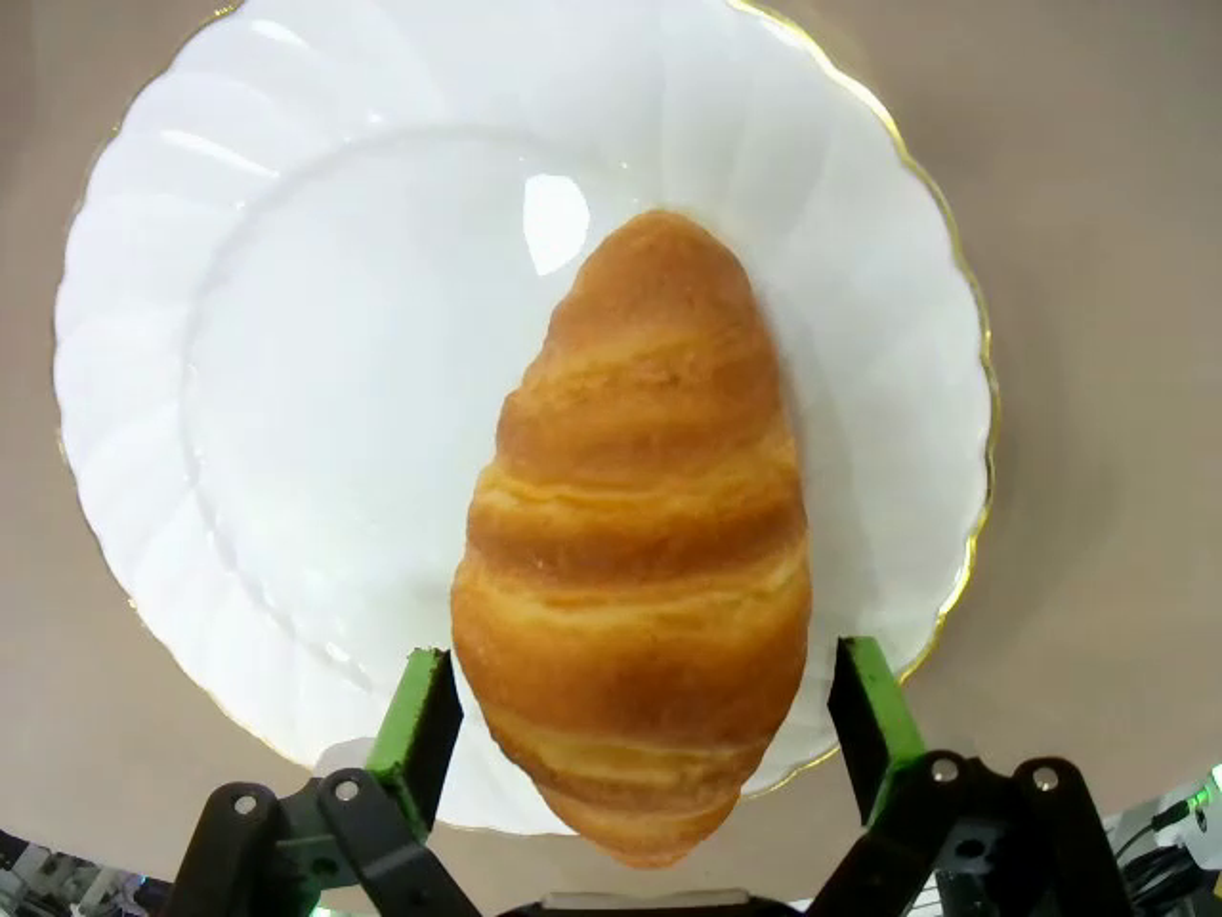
The croissant is roughly 60 mm across.
